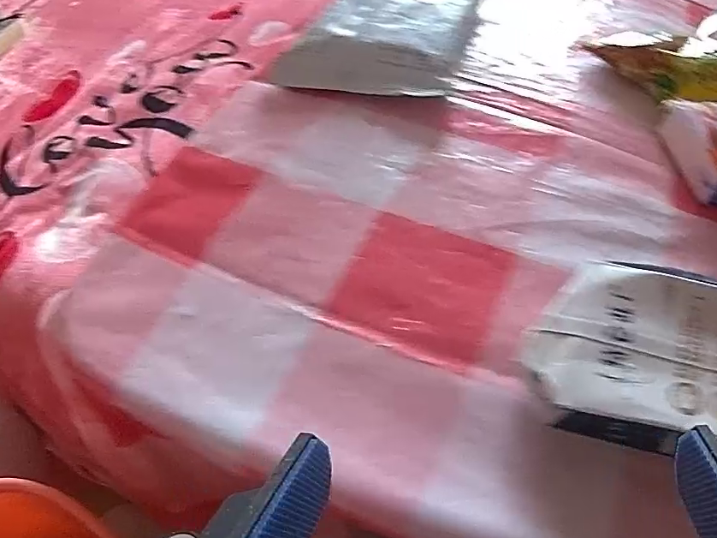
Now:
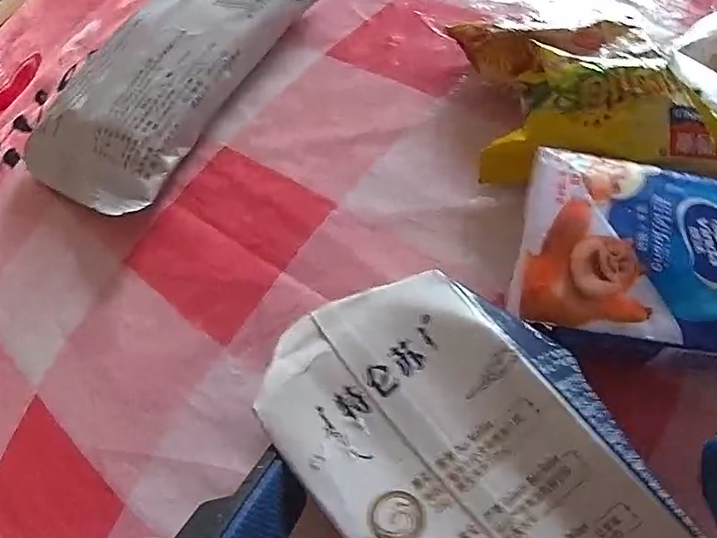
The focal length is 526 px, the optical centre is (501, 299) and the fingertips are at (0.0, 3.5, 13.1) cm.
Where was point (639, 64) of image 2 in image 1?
out of view
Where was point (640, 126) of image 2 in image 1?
out of view
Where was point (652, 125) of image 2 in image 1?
out of view
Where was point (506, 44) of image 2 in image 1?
[631, 52]
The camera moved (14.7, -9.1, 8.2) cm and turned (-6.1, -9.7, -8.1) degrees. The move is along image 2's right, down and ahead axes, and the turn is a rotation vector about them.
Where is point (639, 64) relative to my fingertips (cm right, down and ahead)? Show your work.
In image 1: out of view, so can't triangulate
Estimated depth ≈ 14.4 cm
Right of the camera ≈ 4.2 cm
Down from the camera ≈ -7.1 cm
Offset = (right, down, depth) − fingertips = (4.2, -7.1, 14.4) − (0.0, 3.5, 13.1) = (4.2, -10.6, 1.3) cm
If I closed now, would that point be between the fingertips? no
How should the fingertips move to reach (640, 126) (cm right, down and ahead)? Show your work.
In image 1: out of view, so can't triangulate
Estimated depth ≈ 14.3 cm
Right of the camera ≈ 4.0 cm
Down from the camera ≈ -5.0 cm
Offset = (right, down, depth) − fingertips = (4.0, -5.0, 14.3) − (0.0, 3.5, 13.1) = (4.0, -8.5, 1.2) cm
If I closed now, would that point be between the fingertips? no
